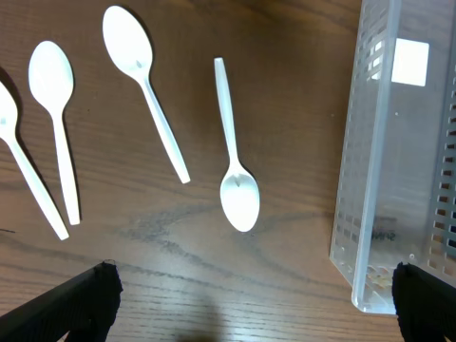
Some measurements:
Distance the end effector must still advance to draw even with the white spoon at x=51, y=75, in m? 0.214 meters.
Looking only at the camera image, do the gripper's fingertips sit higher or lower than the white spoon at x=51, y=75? Lower.
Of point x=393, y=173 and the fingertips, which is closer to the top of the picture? Point x=393, y=173.
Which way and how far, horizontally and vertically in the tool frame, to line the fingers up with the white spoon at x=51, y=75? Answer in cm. Left: 18.2 centimeters and up: 2.9 centimeters.
